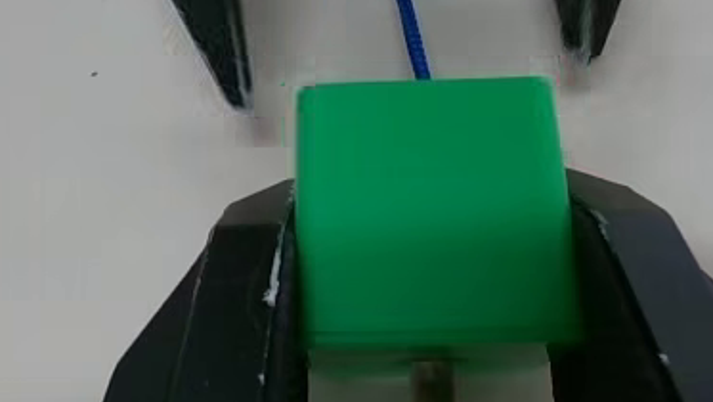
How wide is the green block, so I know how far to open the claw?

28 millimeters

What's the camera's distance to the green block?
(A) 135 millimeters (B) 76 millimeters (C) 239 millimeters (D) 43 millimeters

B

